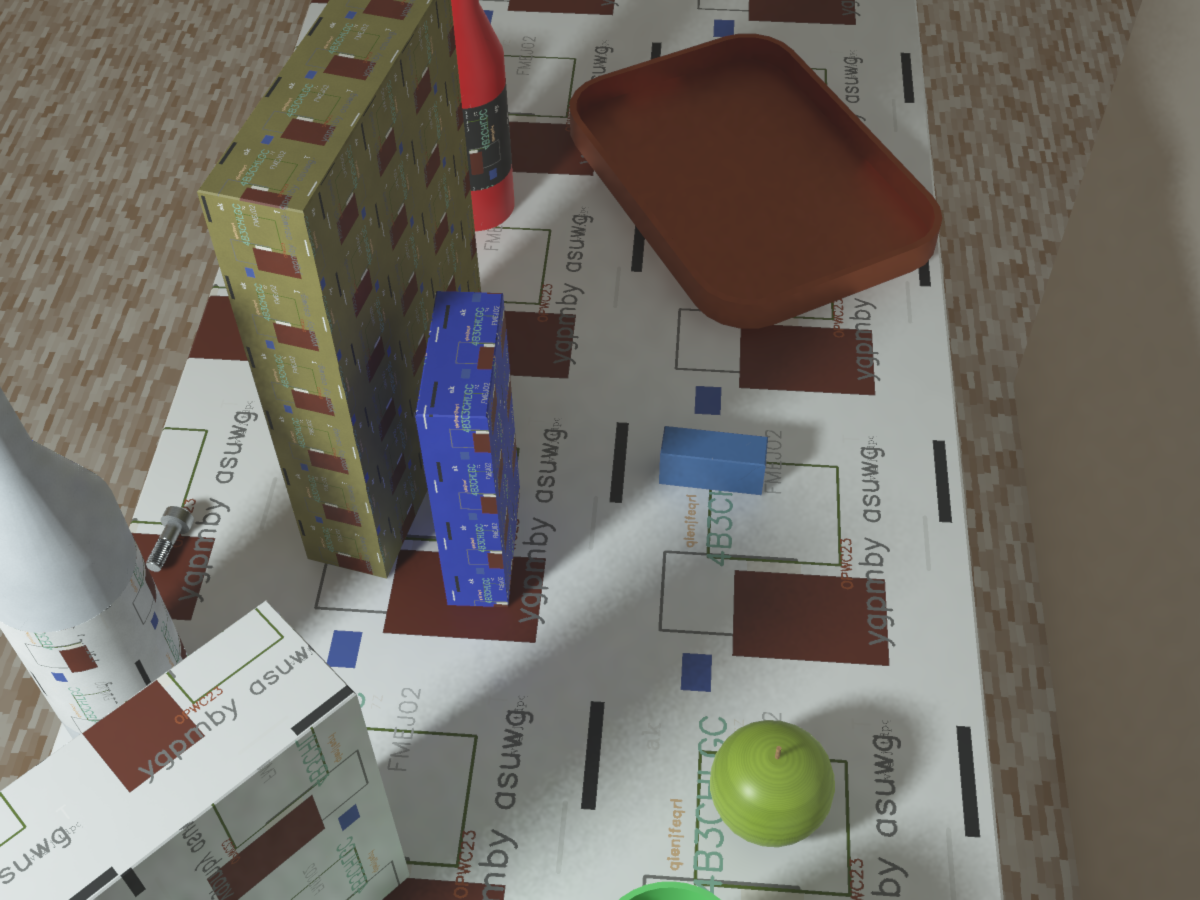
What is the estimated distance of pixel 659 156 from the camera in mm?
1126

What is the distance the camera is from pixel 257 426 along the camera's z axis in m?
0.963

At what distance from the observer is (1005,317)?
2.165 meters

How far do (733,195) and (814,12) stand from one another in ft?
0.833

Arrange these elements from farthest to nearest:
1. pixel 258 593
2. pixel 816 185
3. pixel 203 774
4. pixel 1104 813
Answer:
pixel 1104 813 > pixel 816 185 > pixel 258 593 > pixel 203 774

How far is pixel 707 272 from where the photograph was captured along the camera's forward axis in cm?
104.6

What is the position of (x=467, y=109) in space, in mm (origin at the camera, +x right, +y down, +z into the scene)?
(-92, -236, 990)

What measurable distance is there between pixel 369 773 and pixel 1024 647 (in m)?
1.321

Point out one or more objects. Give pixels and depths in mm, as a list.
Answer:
- tray (753, 179): 1108 mm
- box (348, 261): 712 mm

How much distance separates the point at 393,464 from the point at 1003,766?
1116mm

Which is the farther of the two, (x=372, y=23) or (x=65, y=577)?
(x=372, y=23)

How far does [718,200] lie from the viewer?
1094 mm

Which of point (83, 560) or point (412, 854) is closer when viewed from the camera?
point (83, 560)

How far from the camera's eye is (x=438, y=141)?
80.2 centimetres

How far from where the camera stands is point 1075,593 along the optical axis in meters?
1.700

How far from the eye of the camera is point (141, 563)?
726 mm

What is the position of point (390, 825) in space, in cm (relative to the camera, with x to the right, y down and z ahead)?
(-10.5, 18.7, 71.2)

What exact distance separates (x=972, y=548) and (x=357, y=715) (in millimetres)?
1418
